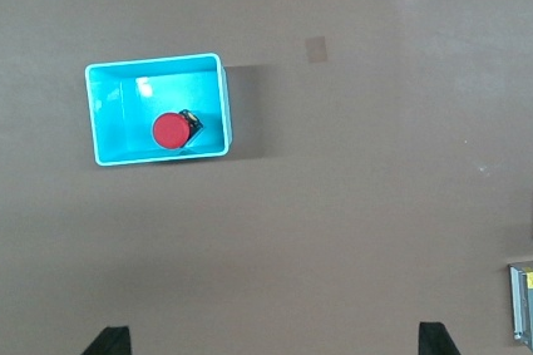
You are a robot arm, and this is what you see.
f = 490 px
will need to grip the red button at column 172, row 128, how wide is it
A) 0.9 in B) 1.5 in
B) 1.5 in
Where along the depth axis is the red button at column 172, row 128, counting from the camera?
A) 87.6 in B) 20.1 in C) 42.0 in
B) 20.1 in
